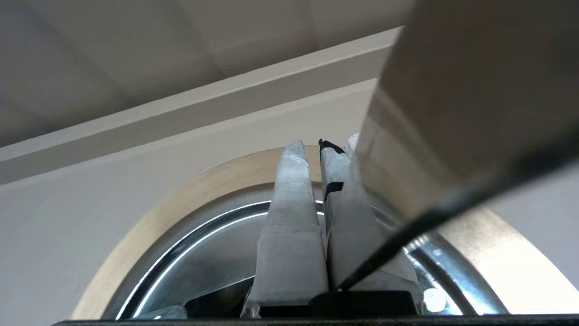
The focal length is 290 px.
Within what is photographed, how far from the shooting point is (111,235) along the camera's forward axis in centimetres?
21.5

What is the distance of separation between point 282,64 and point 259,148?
2.45 inches

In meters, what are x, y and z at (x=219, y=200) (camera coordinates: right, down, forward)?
(-0.049, 0.025, 0.196)

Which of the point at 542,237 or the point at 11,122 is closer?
the point at 542,237

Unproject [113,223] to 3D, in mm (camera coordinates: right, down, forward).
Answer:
(-134, 45, 218)

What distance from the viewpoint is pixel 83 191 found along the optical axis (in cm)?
23.7

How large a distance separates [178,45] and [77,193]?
150 millimetres

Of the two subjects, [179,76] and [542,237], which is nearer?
[542,237]

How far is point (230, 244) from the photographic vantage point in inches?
7.21

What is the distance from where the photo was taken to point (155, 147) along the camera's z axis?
0.786ft

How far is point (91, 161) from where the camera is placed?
24.9 centimetres

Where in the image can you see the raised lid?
[452,113]

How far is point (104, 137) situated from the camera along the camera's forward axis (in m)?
0.230

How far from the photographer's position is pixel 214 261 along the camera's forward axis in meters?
0.181

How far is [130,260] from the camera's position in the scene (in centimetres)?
18.9

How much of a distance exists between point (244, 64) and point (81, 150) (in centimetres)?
15.2

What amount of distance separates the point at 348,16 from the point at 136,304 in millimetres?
234

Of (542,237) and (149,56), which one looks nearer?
(542,237)
